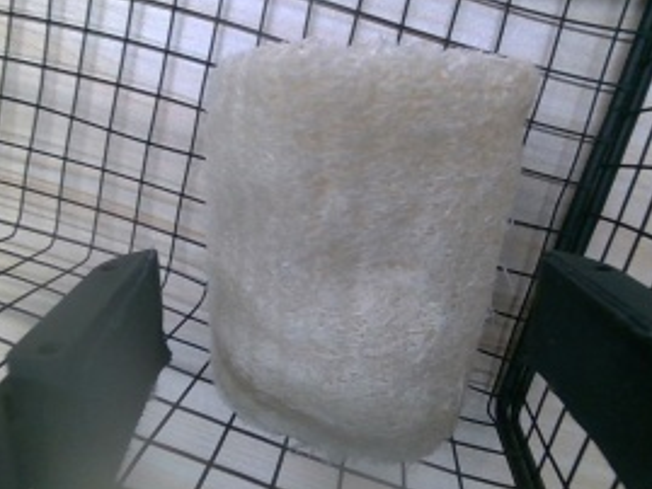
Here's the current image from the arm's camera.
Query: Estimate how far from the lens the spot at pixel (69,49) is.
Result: Approx. 15.5 centimeters.
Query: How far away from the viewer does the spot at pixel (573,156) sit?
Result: Approx. 14.2 centimeters.
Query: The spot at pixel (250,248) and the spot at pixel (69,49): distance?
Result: Approx. 10.7 centimeters.
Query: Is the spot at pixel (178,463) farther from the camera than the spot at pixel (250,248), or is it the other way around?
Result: The spot at pixel (178,463).
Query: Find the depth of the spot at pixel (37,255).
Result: Approx. 17.0 centimeters.
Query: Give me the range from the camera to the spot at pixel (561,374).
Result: Approx. 8.8 centimeters.
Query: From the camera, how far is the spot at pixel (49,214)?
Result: Approx. 16.7 centimeters.
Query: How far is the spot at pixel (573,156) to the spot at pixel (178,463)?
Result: Approx. 15.6 centimeters.
